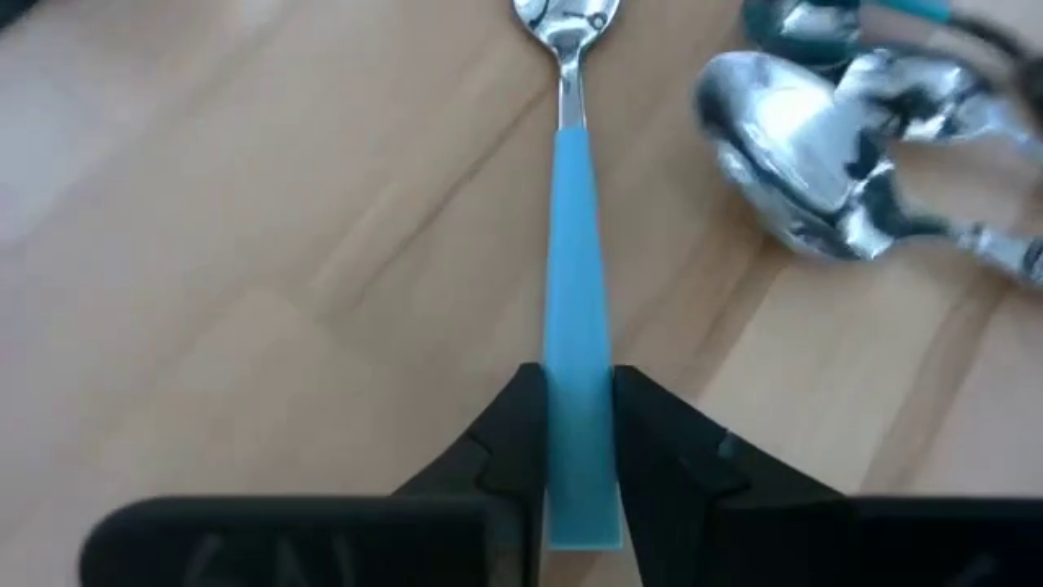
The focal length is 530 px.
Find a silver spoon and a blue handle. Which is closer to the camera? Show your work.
Silver spoon: at (936, 103), depth ~ 12.7 cm
Blue handle: at (584, 520), depth ~ 9.0 cm
Compare the depths: 9.0 < 12.7
Closer to the camera: blue handle
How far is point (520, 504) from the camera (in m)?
0.057
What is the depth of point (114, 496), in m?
0.104
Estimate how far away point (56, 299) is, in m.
0.113
